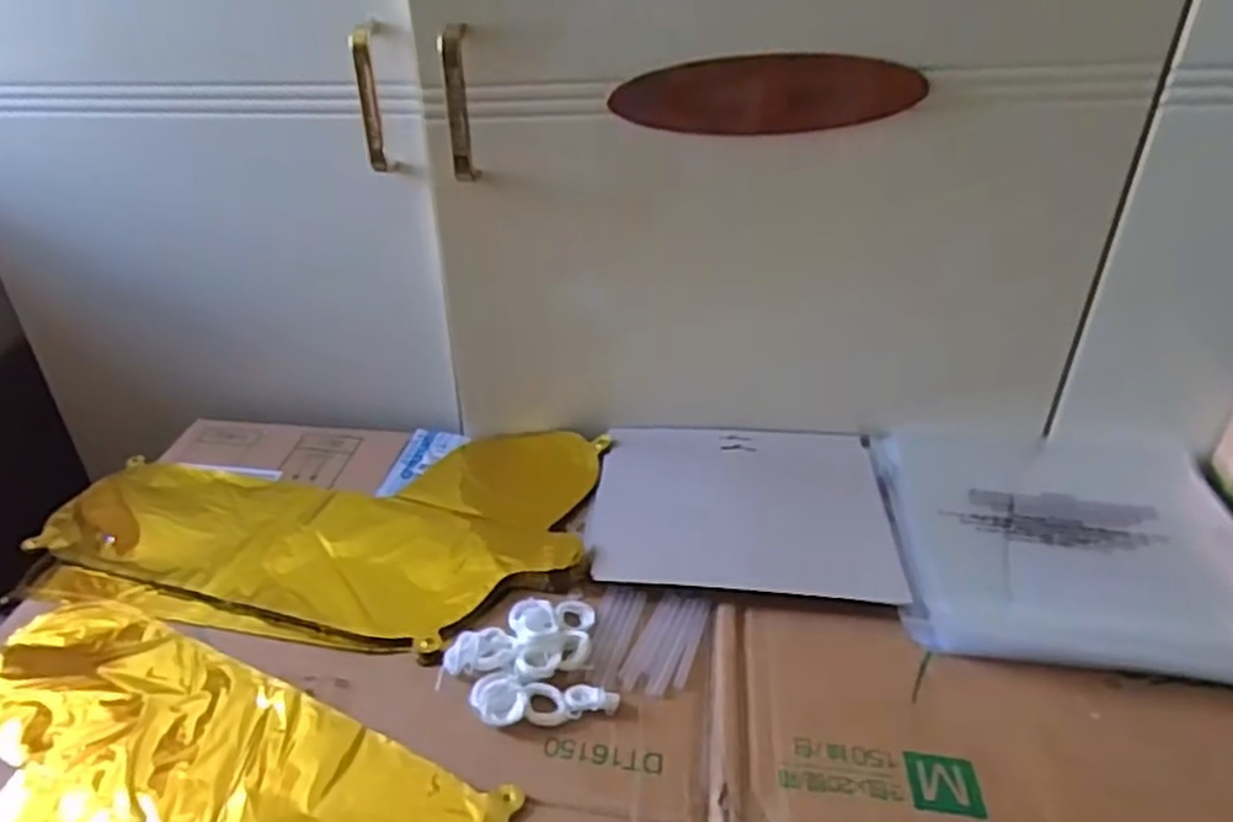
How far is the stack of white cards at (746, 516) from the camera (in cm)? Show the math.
Opposite edges: (586, 514), (893, 539)
Real size ~ 22.1 cm
Size in pixels = sqrt((893 - 586)**2 + (539 - 514)**2) = 308 px
Focal length ~ 830 px
Depth = focal length * real size / size in pixels = 830 * 22.1 / 308 = 59.6 cm
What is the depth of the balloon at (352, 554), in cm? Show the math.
Opposite edges: (23, 543), (576, 507)
Real size ~ 42.6 cm
Size in pixels = sqrt((576 - 23)**2 + (543 - 507)**2) = 554 px
Depth = focal length * real size / size in pixels = 830 * 42.6 / 554 = 63.8 cm
